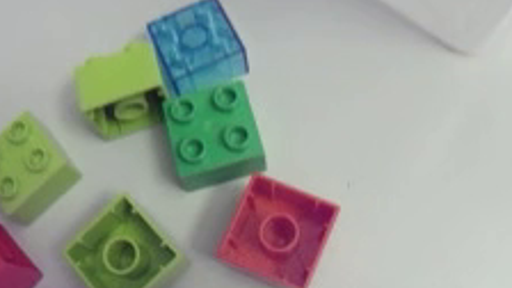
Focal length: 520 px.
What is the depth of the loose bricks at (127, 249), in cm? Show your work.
Physical span ≈ 3.2 cm
Endpoints: (87, 286), (153, 226)
Apparent span = √((153 − 87)² + (286 − 226)²) = 89 px
Distance from the camera = focal length × physical span / apparent span = 520 × 3.2 / 89 = 18.7 cm
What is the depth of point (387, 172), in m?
0.20
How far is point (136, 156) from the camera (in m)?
0.20
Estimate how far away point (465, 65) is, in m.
0.21
